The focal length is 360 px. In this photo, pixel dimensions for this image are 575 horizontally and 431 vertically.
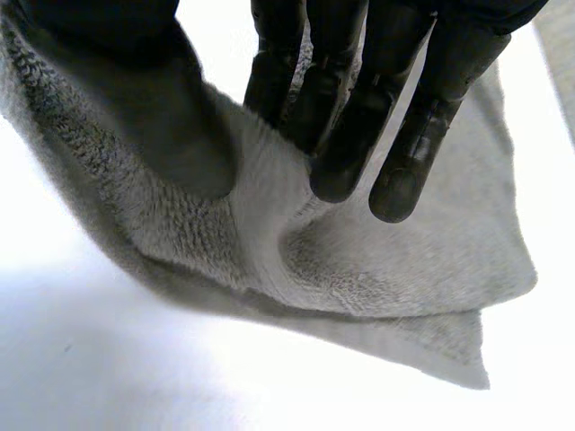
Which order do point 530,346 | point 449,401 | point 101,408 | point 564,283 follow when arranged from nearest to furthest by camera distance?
point 101,408, point 449,401, point 530,346, point 564,283

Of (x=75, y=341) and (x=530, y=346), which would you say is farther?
(x=530, y=346)

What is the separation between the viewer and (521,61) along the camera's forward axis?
0.611 meters

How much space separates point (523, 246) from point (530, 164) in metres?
0.165

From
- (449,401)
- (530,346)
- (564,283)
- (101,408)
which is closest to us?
(101,408)

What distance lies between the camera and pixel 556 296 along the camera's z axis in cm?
39.2

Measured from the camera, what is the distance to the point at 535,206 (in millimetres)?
443

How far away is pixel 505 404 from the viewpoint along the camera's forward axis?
0.925ft

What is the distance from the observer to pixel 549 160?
0.524 meters

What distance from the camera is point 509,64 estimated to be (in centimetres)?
57.7

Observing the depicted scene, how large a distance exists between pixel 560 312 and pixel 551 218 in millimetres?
133

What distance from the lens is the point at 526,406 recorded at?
0.972 ft

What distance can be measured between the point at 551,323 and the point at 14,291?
46.1cm

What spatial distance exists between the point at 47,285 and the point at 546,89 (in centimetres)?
79.5

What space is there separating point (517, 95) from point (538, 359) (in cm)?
40.7

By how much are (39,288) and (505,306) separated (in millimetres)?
369

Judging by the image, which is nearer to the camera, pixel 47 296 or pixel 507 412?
pixel 47 296

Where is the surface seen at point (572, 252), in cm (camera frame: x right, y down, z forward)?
(37.5, 5.2, 45.6)

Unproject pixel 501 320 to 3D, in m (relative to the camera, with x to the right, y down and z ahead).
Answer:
(0.200, 0.099, 0.323)

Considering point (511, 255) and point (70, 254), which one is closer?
point (70, 254)

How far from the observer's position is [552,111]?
61.1 centimetres

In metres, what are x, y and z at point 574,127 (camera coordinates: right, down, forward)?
(0.503, -0.147, 0.608)

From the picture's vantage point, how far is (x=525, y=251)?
376 millimetres
